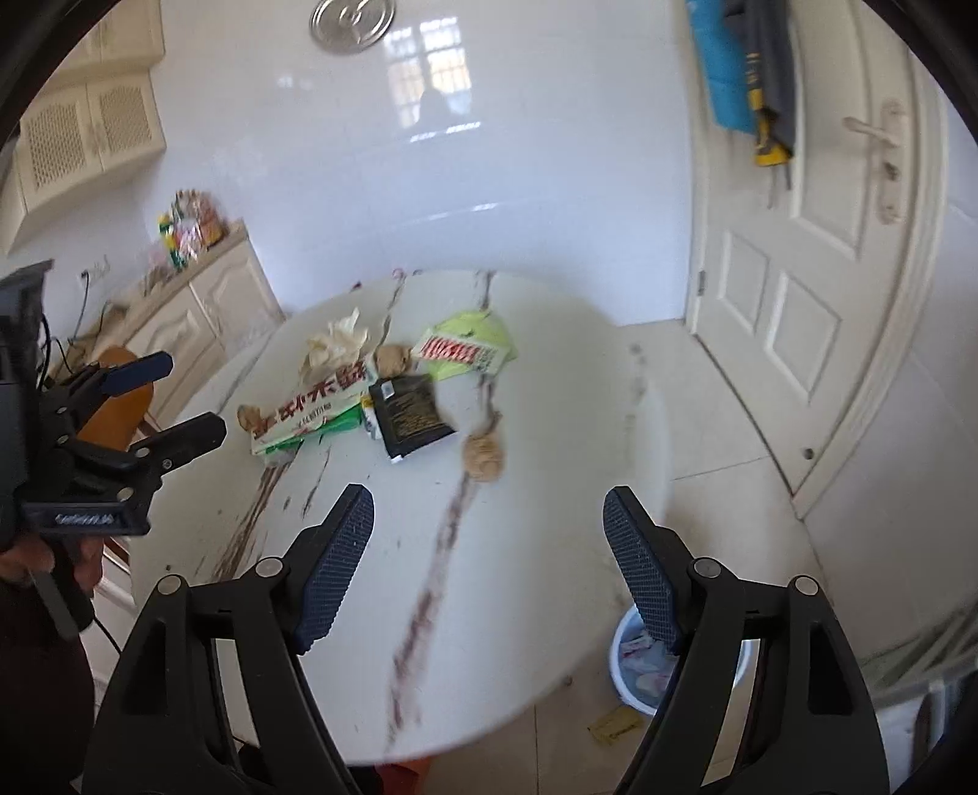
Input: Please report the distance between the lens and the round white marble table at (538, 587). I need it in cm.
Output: 16.0 centimeters
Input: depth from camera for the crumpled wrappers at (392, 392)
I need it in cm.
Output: 28.0 centimeters
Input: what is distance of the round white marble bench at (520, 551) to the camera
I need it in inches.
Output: 7.0 inches
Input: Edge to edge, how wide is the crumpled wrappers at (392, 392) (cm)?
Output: 4.7 centimeters
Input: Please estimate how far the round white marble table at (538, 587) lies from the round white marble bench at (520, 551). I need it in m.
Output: 0.023 meters
